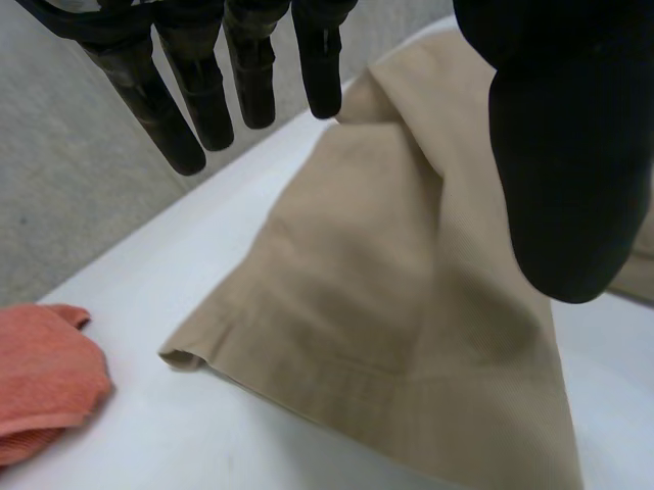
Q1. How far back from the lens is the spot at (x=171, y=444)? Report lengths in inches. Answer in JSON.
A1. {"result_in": 8.9}

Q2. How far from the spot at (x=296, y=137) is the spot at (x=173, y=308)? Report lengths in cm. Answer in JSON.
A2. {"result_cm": 37.9}

